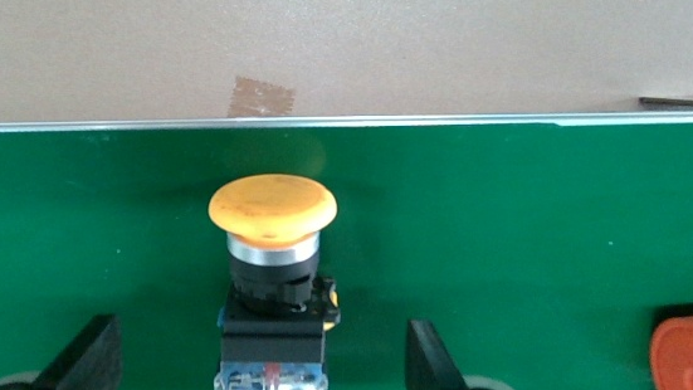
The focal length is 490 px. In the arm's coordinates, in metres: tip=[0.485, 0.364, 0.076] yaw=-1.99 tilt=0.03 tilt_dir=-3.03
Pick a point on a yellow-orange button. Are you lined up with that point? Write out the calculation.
Yellow-orange button: at (273, 289)
Spot straight below the gripper: (268, 330)
Error right in the picture ≈ 0.003 m
Error up in the picture ≈ 0.021 m
Picture right, in the arm's axes = (cos(yaw), sin(yaw)) = (cos(-1.99), sin(-1.99)) = (-0.407, -0.913)
Picture up, in the arm's axes = (-sin(yaw), cos(yaw)) = (0.913, -0.407)
Move = error right * picture right + error up * picture up = 0.003 * (-0.407, -0.913) + 0.021 * (0.913, -0.407) = (0.018, -0.011) m
Target = tip + move = (0.485, 0.364) + (0.018, -0.011) = (0.503, 0.353) m
Length of the move = sqrt(0.018^2 + (-0.011)^2) = 0.021 m
Lined up (within 0.02 m)? 0.021 >= 0.02, so no
